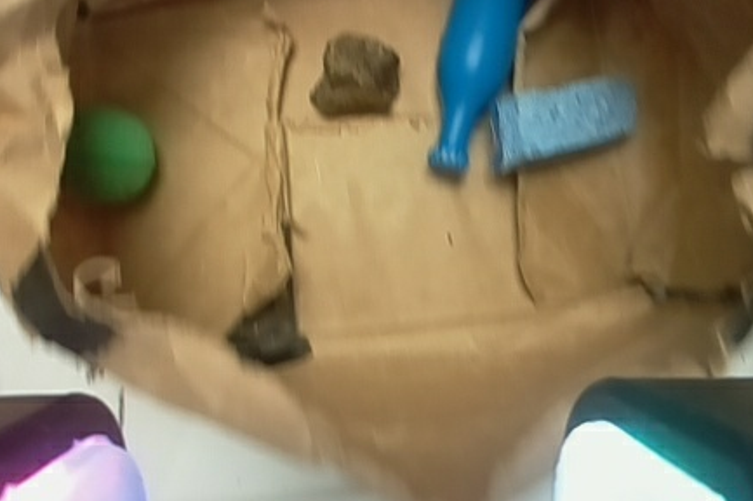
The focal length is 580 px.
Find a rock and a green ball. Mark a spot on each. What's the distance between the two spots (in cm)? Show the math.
Rock: at (357, 75), depth ≈ 23.9 cm
Green ball: at (112, 155), depth ≈ 23.4 cm
Difference in the image plane ≈ 10.6 cm
Depth difference = 23.9 − 23.4 = 0.5 cm
Total distance = √(difference in the image plane² + depth difference²) = √(10.6² + 0.5²) = 10.6 cm
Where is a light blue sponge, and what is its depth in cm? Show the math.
Pixel: (564, 124)
Opposite edges: (557, 87), (569, 154)
Size in pixels = √((569 − 557)² + (154 − 87)²) = 68 px
True size ≈ 2.8 cm
Depth = focal length × true size / size in pixels = 580 × 2.8 / 68 = 23.9 cm
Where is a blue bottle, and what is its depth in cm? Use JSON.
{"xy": [475, 32], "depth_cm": 24.1}
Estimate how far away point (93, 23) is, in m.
0.265
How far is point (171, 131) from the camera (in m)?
0.261
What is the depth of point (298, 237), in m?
0.258
